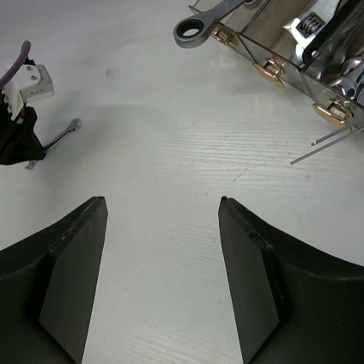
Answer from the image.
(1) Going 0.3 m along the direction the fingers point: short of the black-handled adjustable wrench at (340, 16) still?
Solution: No
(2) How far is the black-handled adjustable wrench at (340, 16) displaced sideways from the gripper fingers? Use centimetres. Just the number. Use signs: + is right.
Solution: 16.9
